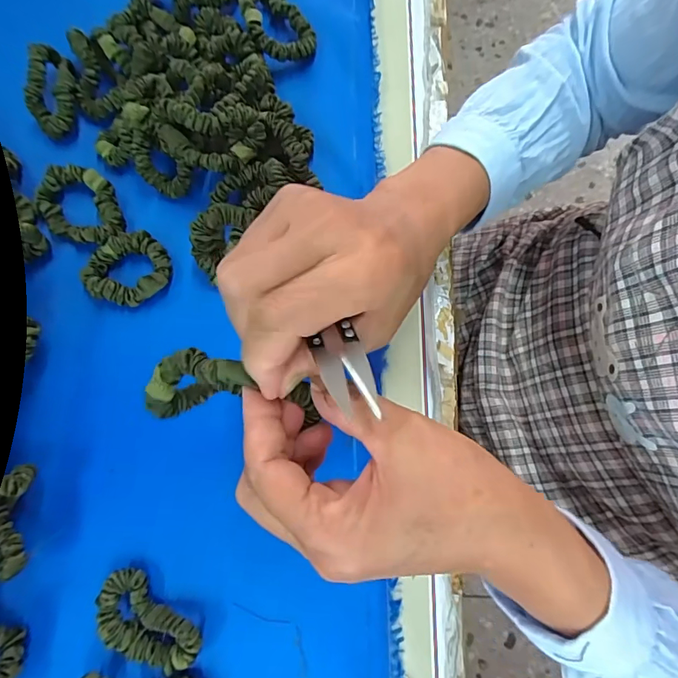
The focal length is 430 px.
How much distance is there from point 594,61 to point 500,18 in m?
1.188

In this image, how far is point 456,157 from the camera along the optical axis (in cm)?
26.2

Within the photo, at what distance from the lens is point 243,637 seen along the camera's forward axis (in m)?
0.279

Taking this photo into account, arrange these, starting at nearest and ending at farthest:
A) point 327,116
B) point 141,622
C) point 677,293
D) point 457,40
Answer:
point 677,293
point 141,622
point 327,116
point 457,40

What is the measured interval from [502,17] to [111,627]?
152.5cm

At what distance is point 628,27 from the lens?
252 mm

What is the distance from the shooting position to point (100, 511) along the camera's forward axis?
298 mm

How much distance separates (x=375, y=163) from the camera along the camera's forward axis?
34.9 centimetres

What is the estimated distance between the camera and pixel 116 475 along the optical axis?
30.5cm

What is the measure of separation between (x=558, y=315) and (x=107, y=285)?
0.356m

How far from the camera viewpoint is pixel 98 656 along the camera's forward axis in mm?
275

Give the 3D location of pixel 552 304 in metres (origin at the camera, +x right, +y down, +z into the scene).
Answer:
(0.182, -0.030, 0.369)

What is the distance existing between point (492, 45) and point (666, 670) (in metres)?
1.392

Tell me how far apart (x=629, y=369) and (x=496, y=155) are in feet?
0.485

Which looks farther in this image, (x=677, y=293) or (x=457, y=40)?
(x=457, y=40)

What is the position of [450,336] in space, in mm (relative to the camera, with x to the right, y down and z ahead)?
(84, -2, 327)

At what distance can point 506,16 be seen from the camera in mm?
1190

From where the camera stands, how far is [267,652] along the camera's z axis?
0.906 feet

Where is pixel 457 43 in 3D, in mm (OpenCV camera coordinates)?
(324, -806, 1183)

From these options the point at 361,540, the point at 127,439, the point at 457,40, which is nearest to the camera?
the point at 361,540

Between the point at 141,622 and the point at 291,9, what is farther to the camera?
the point at 291,9

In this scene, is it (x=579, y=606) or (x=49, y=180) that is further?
(x=49, y=180)

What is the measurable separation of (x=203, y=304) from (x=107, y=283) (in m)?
0.068
